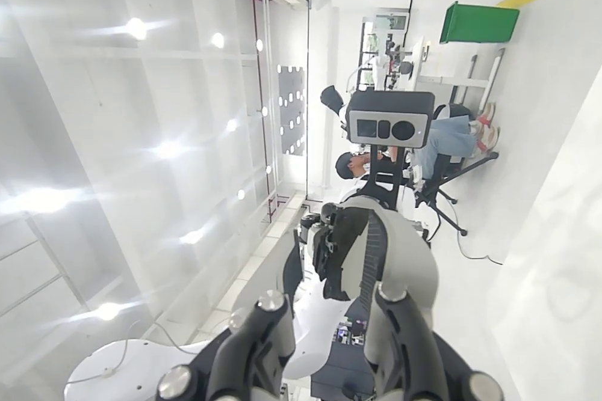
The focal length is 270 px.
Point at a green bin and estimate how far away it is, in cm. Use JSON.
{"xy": [475, 24], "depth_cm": 190.7}
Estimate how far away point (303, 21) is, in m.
5.606
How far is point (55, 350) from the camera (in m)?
3.023
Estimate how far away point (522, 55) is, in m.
1.761
